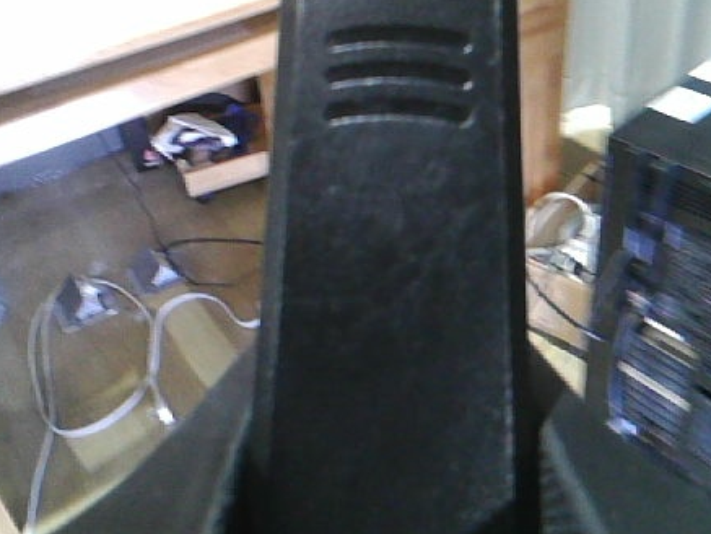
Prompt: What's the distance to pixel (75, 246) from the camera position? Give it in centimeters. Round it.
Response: 183 centimeters.

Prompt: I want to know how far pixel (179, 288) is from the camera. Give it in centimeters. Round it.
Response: 168 centimeters.

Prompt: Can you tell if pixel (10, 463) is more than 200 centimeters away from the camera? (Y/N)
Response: N.

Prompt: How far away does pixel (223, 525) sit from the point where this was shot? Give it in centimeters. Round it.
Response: 9 centimeters.

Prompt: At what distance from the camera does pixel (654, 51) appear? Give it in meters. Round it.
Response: 1.72 meters.

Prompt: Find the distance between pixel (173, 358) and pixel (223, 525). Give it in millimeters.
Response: 1488 millimeters.

